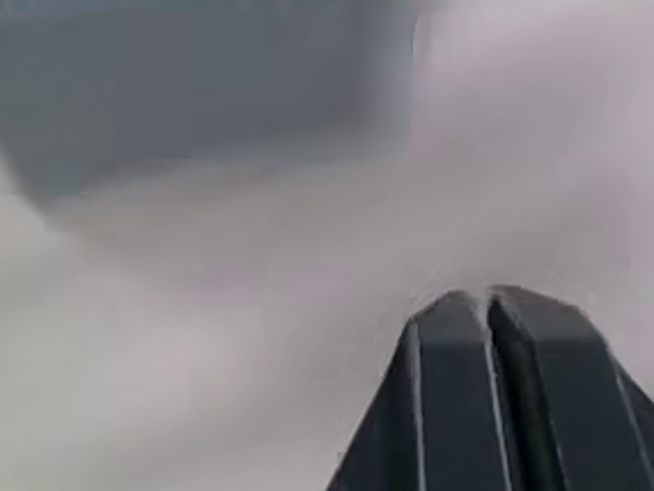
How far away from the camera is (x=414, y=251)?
16.6 centimetres

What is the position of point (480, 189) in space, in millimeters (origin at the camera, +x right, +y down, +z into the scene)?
(30, -11, 171)

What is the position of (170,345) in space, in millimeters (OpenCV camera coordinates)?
(-26, 17, 157)

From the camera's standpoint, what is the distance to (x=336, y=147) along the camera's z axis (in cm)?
17.4

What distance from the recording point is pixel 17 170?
0.15 meters

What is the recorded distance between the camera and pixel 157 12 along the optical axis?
0.421 feet

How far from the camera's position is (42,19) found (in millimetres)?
123

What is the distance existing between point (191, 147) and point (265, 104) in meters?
0.02

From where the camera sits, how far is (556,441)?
0.217 ft

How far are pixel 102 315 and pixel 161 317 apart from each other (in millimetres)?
10

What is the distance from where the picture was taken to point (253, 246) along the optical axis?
0.542 feet

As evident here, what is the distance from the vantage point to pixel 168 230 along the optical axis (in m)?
0.17

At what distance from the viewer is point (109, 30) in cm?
12.9

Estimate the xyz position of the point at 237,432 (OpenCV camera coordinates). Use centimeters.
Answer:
(-1.5, 3.1, 15.0)

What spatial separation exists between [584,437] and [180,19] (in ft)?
0.29
